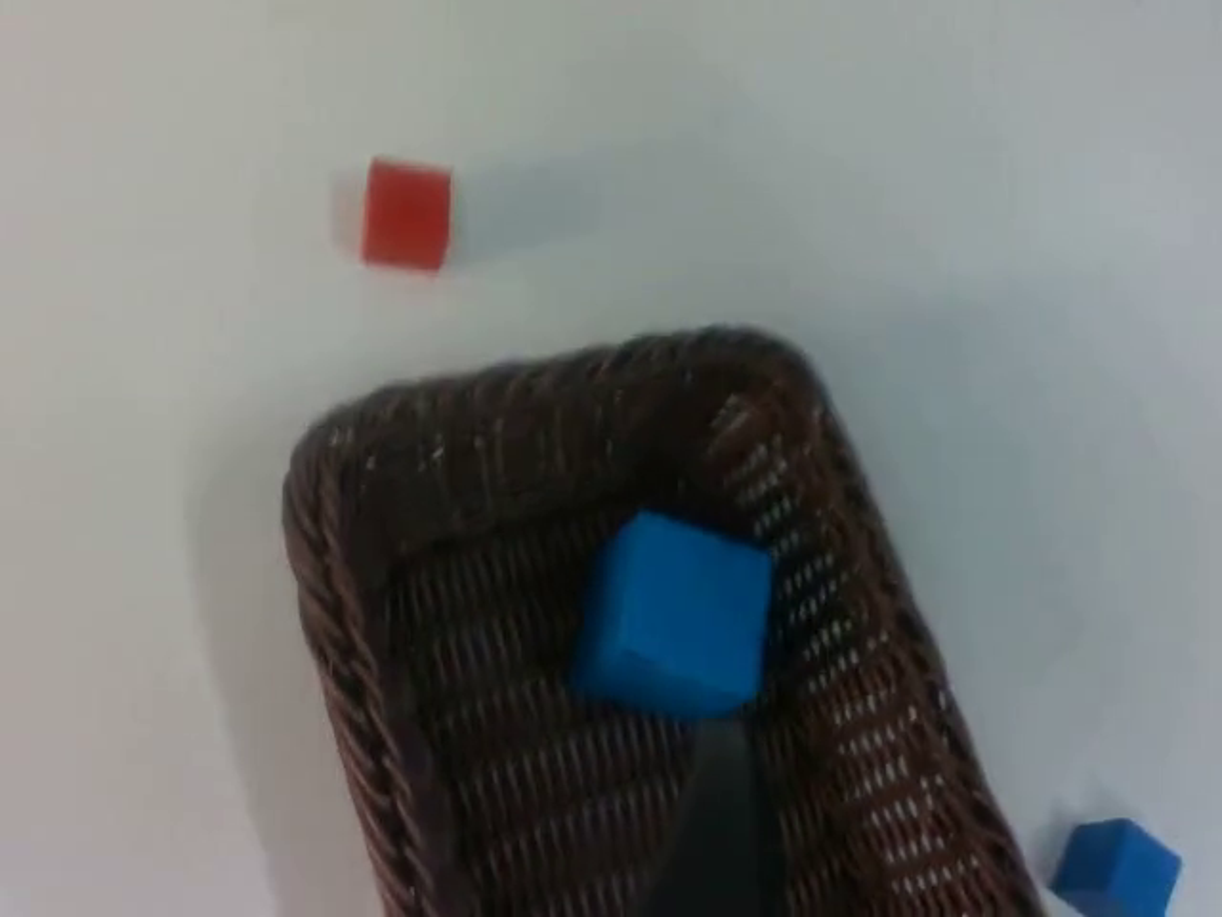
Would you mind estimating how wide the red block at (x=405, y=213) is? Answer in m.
0.031 meters.
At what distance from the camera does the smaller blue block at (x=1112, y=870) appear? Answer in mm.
427 millimeters.
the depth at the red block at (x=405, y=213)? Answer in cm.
42.3 centimeters.
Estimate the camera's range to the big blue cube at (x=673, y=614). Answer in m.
0.364 meters.
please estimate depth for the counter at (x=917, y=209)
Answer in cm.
53.9 centimeters.
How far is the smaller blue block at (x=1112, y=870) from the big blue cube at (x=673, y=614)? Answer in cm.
19.9 centimeters.
